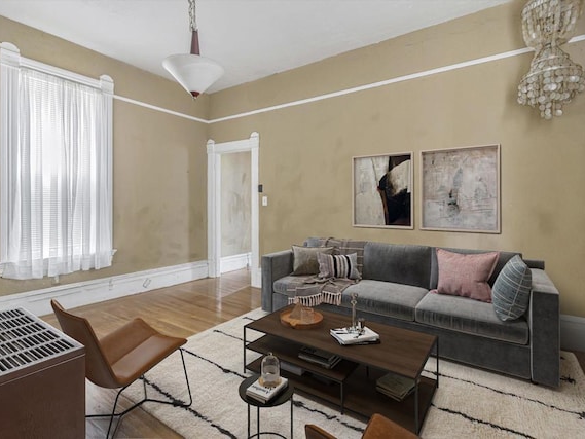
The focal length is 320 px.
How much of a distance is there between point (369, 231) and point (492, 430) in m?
2.41

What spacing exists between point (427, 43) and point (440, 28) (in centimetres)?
19

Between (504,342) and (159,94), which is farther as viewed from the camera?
(159,94)

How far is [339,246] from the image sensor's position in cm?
388

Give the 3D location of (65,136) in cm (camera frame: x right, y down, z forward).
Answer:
(-271, -99, 383)

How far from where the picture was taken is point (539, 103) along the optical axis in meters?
2.96

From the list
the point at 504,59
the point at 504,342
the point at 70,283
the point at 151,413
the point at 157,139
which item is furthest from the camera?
the point at 157,139

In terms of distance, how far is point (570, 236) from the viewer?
2961mm

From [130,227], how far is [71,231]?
30.5 inches

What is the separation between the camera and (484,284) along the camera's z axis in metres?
2.85

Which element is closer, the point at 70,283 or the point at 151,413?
the point at 151,413

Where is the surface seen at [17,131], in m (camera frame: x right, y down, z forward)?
(-2.95, -0.95, 3.45)

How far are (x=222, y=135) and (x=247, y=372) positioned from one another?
4.07 m

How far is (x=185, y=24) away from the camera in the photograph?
139 inches

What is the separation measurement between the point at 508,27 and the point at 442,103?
0.86 metres

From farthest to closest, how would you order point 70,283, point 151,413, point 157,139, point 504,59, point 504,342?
point 157,139
point 70,283
point 504,59
point 504,342
point 151,413

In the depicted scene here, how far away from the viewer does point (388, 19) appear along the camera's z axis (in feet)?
11.4

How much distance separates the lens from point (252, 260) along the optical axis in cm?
509

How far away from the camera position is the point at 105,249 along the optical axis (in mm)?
4262

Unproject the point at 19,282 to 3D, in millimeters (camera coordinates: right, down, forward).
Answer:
(-3054, 701, 3586)

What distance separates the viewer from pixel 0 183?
11.1 ft

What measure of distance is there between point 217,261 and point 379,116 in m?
3.59

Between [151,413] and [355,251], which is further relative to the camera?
[355,251]
